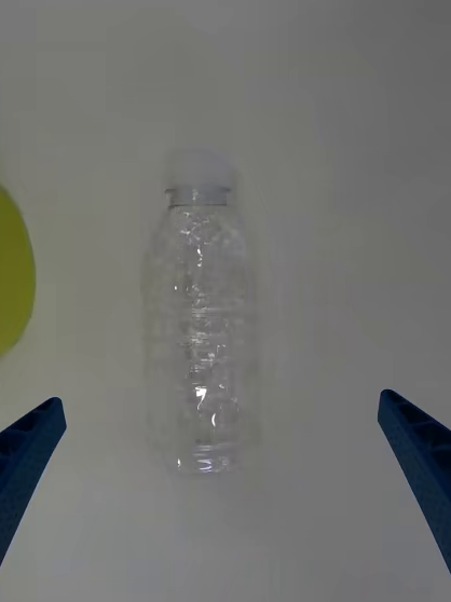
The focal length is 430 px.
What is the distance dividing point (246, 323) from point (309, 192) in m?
0.079

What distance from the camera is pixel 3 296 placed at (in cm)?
31.2

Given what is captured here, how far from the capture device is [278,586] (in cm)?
26.1

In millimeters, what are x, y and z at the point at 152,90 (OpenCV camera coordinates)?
(-44, -128, 252)

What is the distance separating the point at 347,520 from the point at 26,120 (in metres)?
0.343

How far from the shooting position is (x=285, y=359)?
23.7 centimetres

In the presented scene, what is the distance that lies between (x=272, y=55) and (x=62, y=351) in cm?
25.2

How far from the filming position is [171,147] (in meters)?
0.252

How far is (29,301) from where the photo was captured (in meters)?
0.334

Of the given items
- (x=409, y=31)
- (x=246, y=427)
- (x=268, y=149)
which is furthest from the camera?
(x=246, y=427)

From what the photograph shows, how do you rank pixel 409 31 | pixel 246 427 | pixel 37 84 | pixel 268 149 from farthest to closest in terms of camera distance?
1. pixel 37 84
2. pixel 246 427
3. pixel 268 149
4. pixel 409 31

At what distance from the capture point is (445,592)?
0.700 ft

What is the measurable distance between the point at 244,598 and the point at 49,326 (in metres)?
0.234

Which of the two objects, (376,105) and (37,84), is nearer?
(376,105)

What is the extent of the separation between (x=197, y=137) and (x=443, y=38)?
0.129 meters

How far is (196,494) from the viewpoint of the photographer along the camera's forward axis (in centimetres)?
28.3

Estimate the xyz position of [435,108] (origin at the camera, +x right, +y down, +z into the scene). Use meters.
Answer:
(0.093, -0.085, 0.184)

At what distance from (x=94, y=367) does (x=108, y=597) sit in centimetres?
19.1

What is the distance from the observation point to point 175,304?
0.677 feet

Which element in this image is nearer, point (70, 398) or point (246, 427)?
point (246, 427)

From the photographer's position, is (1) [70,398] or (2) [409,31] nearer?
(2) [409,31]

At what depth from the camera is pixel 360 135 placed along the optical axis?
20.0 centimetres

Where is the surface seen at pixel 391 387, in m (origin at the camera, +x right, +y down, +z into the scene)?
(0.082, 0.043, 0.211)
